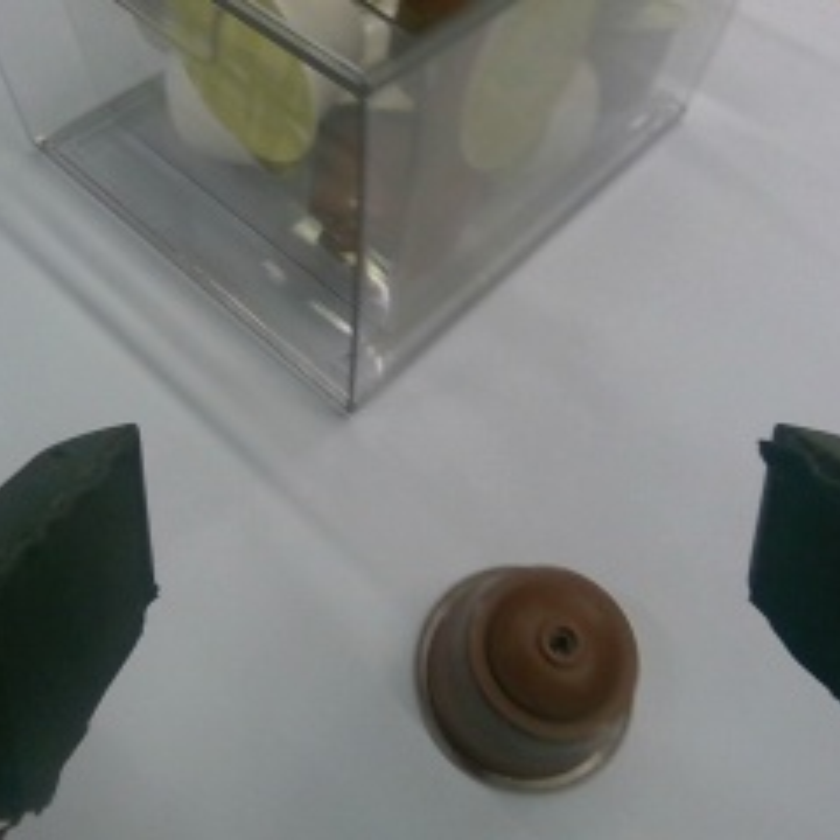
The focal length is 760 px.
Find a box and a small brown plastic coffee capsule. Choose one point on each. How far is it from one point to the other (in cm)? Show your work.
Box: at (372, 124), depth ≈ 13.1 cm
Small brown plastic coffee capsule: at (526, 656), depth ≈ 15.7 cm
Difference in the image plane ≈ 10.5 cm
Depth difference = 15.7 − 13.1 = 2.6 cm
Total distance = √(difference in the image plane² + depth difference²) = √(10.5² + 2.6²) = 10.8 cm
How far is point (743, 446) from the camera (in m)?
0.223
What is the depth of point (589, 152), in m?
0.253
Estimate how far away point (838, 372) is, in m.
0.238
